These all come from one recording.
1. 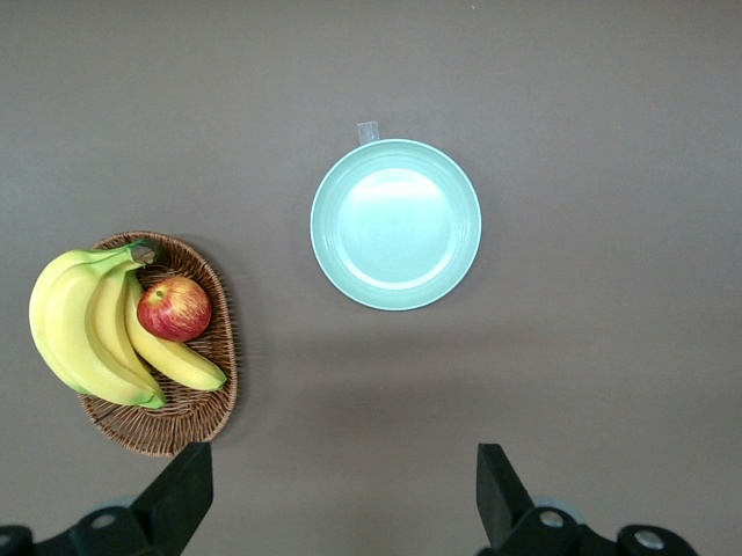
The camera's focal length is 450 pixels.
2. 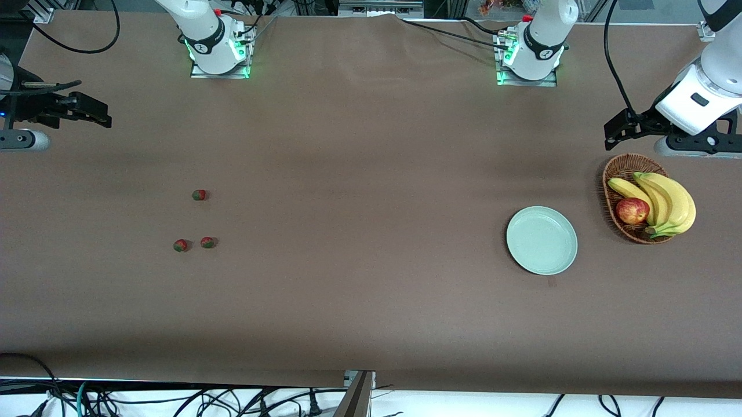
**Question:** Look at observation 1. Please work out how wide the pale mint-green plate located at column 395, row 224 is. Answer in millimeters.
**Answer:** Around 199mm

